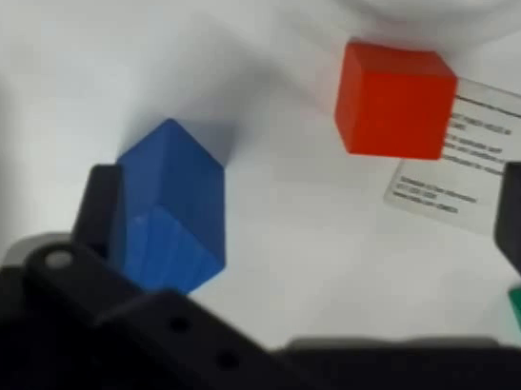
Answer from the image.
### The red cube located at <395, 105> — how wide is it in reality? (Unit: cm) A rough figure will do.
Around 4 centimeters, I'd say.

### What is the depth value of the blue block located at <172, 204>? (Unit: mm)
It's roughly 208 millimeters from the lens.

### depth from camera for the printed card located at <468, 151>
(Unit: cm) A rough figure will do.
Close to 25 centimeters.

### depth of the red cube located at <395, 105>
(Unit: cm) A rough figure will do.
The red cube located at <395, 105> sits about 21 centimeters away.

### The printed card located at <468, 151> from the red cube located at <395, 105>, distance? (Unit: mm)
Best guess: 55 millimeters.

